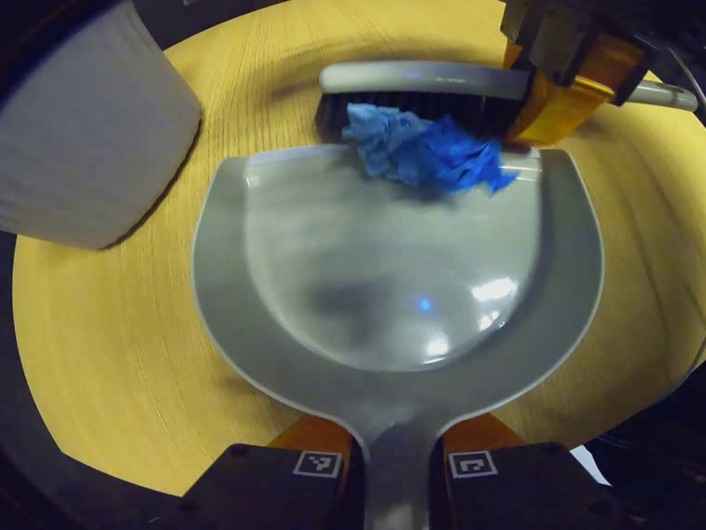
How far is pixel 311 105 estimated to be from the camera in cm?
19.0

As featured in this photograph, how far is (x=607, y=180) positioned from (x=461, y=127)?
0.13 metres

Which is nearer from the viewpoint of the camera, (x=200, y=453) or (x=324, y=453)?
(x=324, y=453)

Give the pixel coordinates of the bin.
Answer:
(77, 128)

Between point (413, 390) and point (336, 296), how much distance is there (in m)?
0.07

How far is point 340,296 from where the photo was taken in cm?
15.4

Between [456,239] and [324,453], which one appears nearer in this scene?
[324,453]

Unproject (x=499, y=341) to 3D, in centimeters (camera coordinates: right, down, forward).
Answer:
(7.2, 4.3, 13.1)

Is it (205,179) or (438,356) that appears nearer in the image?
(438,356)

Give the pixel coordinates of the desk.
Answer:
(105, 362)

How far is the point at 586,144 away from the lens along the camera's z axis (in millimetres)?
158

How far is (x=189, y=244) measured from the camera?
7.11 inches

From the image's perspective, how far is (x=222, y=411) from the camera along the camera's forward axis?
0.505 ft

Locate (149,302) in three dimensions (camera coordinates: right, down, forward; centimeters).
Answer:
(-14.7, 2.7, 17.6)

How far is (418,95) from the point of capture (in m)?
0.14

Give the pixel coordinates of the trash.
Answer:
(427, 151)

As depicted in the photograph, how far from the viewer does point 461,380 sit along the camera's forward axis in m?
0.12

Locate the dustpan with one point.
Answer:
[394, 314]

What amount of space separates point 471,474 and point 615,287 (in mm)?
169

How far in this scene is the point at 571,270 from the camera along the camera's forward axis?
120 mm

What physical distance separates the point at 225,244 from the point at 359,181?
0.273 ft
